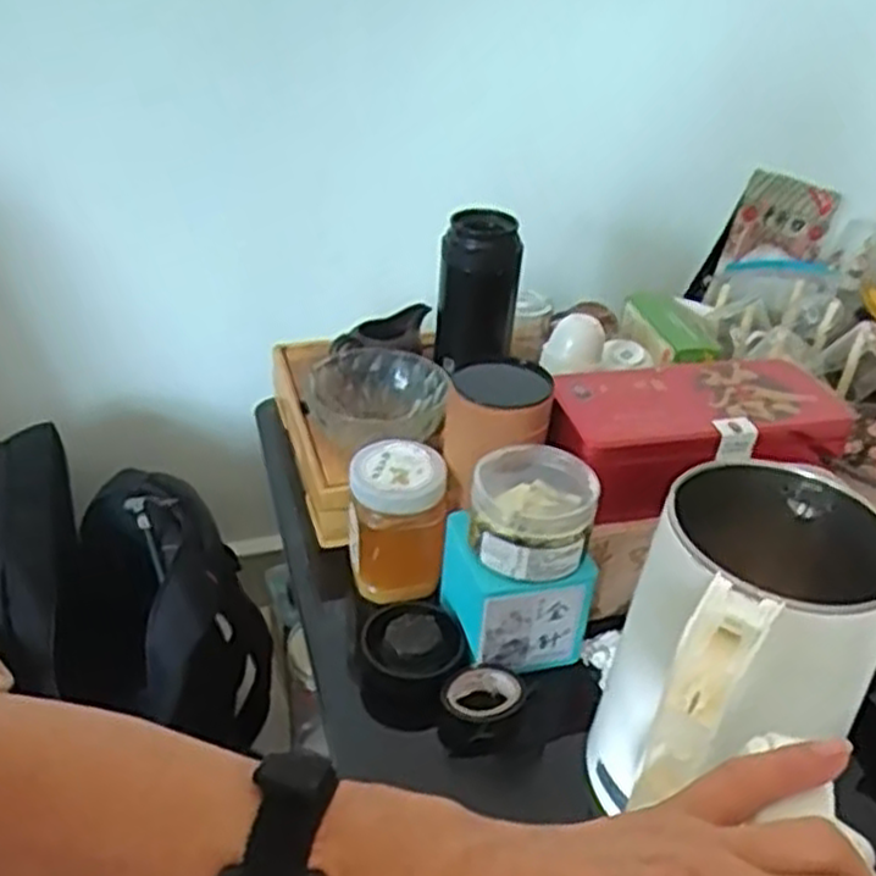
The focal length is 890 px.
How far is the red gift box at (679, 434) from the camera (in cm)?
68.7
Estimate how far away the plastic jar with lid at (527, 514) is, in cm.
61.8
